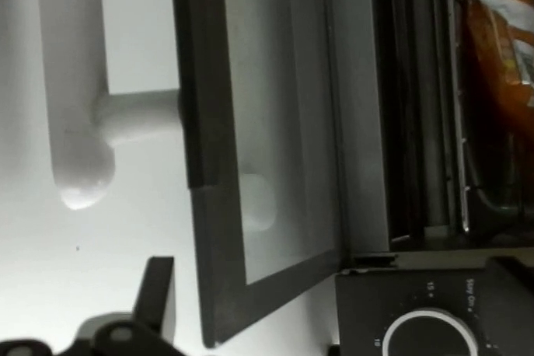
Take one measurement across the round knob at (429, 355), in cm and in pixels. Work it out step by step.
Physical size ≈ 4.2 cm
Opposite edges: (382, 355), (478, 355)
Size in the image = 478 - 382 = 96 px
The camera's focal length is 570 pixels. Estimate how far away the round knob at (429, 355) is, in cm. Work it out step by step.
Depth = focal length · physical size / size in the image = 570 · 4.2 / 96 = 24.9 cm
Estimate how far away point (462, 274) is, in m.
0.269
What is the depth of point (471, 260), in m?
0.274
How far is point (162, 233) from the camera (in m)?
0.214
